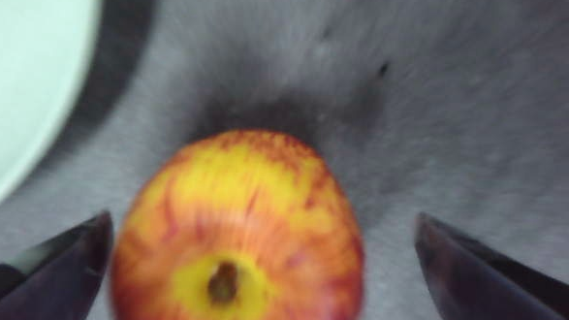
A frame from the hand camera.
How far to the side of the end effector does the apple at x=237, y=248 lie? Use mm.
Left by 7 millimeters

